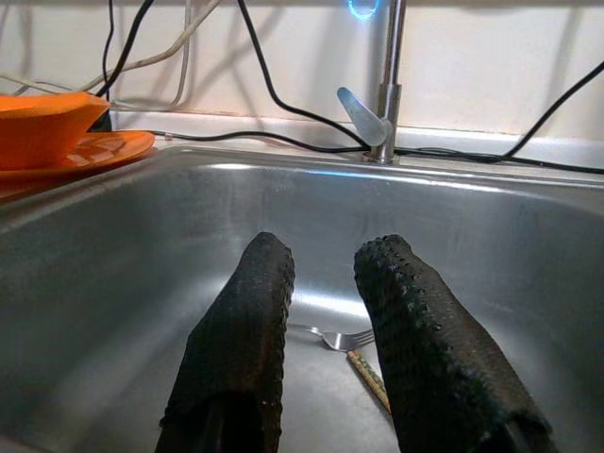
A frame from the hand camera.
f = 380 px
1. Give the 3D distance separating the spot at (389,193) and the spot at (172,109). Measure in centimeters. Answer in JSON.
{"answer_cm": 36.3}
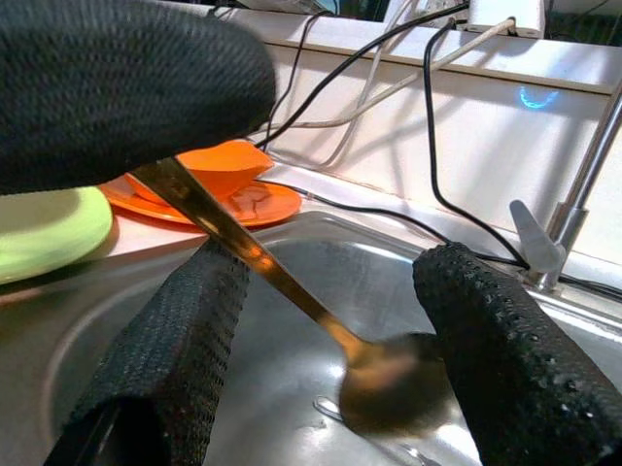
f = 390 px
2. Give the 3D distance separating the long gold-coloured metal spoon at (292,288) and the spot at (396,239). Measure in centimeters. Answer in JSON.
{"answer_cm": 36.1}
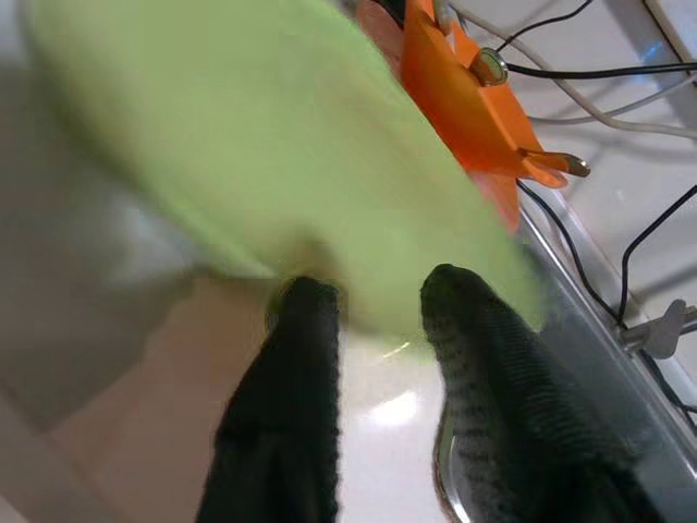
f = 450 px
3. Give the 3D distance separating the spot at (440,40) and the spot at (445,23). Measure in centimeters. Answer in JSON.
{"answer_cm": 1.1}
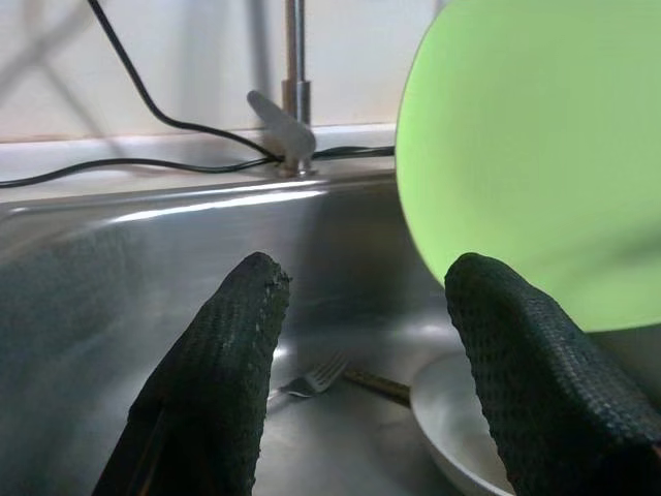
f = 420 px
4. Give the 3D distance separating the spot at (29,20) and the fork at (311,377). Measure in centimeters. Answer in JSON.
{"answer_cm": 40.8}
